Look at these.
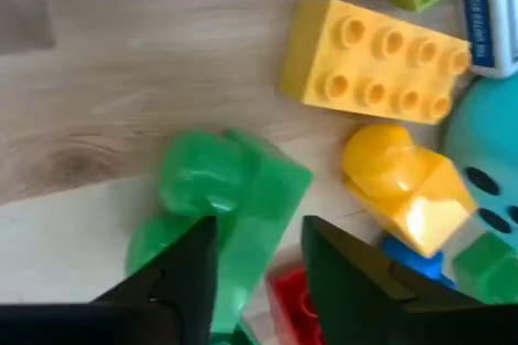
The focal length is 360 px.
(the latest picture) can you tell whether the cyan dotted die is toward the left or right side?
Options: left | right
right
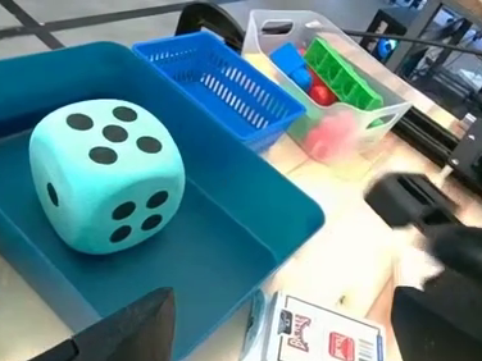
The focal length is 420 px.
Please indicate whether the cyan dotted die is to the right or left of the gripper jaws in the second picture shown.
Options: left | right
left
